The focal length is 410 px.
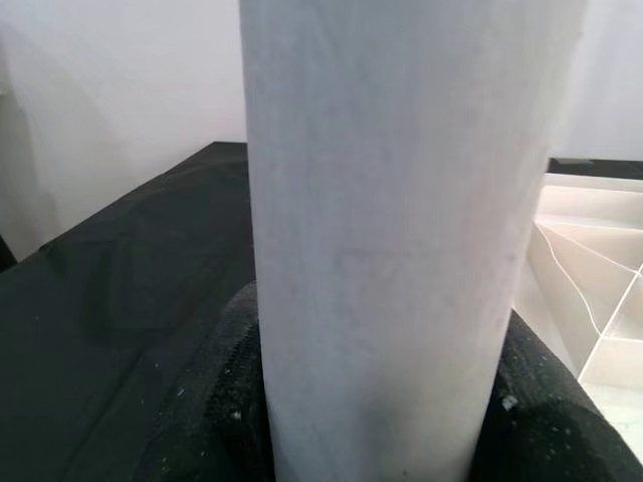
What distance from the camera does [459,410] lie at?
0.058 meters

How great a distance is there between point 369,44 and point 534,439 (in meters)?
0.057

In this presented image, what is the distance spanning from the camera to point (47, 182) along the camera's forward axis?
874mm

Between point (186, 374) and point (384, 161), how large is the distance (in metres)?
0.045

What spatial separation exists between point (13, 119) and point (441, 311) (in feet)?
3.404

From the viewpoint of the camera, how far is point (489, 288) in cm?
5.3

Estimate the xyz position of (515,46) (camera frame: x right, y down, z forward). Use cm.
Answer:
(2.2, -2.1, 4.5)

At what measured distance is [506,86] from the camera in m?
0.047

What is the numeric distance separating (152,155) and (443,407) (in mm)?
877

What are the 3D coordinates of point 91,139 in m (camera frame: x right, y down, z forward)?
(-0.473, -0.202, 0.826)

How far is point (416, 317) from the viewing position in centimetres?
5.2

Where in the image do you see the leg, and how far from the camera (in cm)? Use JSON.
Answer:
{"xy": [402, 231], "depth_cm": 5.1}

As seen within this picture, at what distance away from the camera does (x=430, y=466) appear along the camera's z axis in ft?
0.199

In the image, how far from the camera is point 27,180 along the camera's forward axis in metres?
0.875

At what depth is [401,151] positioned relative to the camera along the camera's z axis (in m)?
0.049
